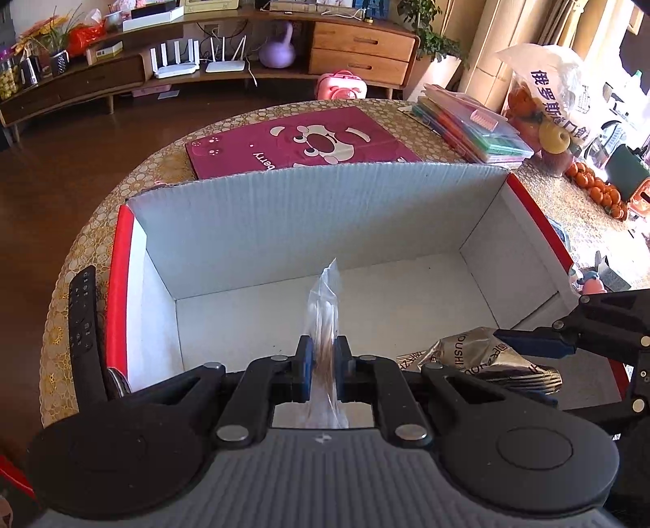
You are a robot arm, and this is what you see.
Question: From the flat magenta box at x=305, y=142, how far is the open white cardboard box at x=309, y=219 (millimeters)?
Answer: About 181 mm, straight-line.

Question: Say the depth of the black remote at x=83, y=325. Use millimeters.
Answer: I'd say 180 mm.

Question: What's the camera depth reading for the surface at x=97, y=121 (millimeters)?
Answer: The depth is 1216 mm.

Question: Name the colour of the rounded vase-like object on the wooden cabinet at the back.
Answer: Purple

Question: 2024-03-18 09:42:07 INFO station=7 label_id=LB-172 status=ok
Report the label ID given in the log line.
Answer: LB-172

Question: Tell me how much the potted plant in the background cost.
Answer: I can't tell its price from the photo.

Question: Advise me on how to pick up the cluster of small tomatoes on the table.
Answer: Grip them gently, since squeezing could crush or bruise them.

